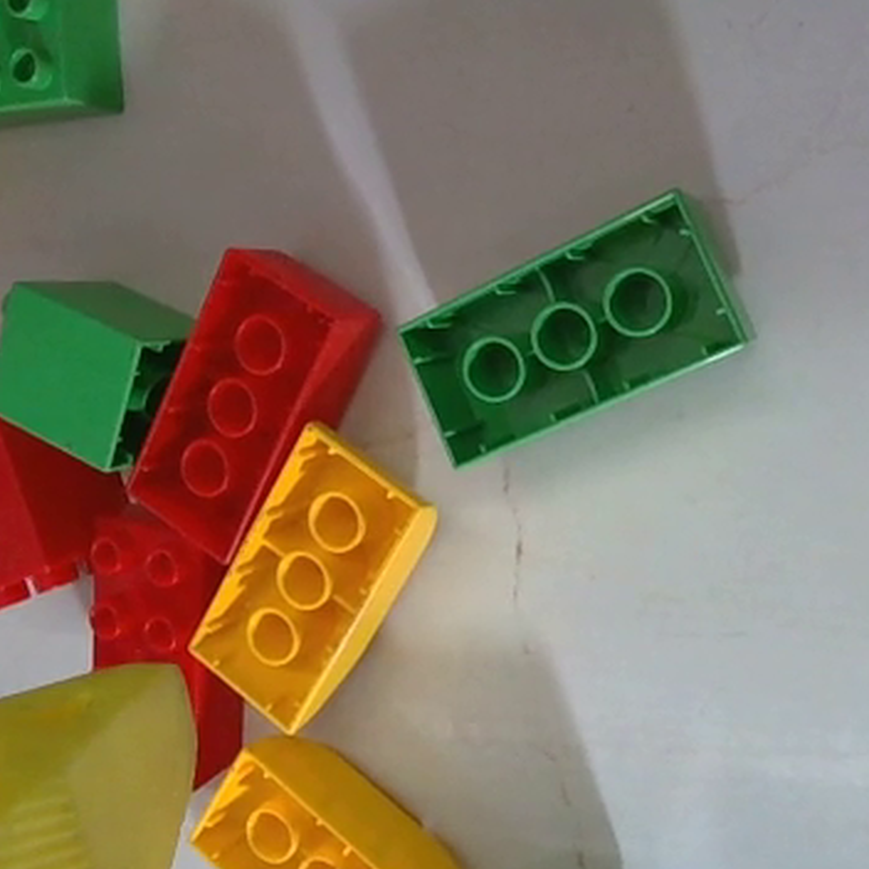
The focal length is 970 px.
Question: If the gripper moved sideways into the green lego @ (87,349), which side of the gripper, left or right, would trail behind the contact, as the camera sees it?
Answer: right

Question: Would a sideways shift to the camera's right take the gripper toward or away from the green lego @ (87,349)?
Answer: away from

